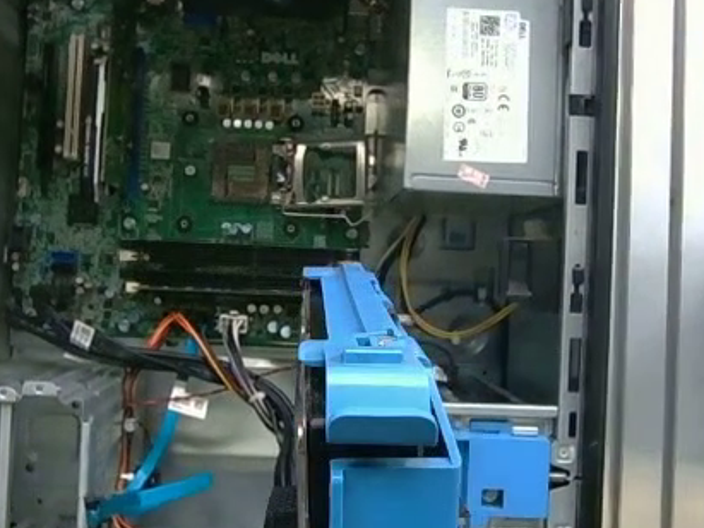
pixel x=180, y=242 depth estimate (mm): 467
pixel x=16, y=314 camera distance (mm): 427
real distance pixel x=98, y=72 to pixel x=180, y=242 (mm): 125
